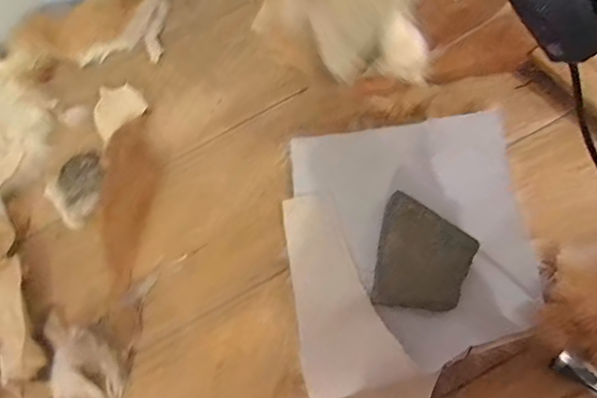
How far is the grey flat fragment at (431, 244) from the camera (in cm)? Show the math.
Opposite edges: (405, 193), (386, 306)
Real size ~ 13.2 cm
Apparent size = sqrt((405 - 386)**2 + (306 - 193)**2) = 115 px
Focal length ~ 410 px
Distance = focal length * real size / apparent size = 410 * 13.2 / 115 = 47.1 cm
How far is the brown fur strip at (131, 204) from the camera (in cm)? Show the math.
Opposite edges: (137, 117), (123, 293)
Real size ~ 23.5 cm
Apparent size = sqrt((137 - 123)**2 + (293 - 117)**2) = 177 px
Distance = focal length * real size / apparent size = 410 * 23.5 / 177 = 54.4 cm
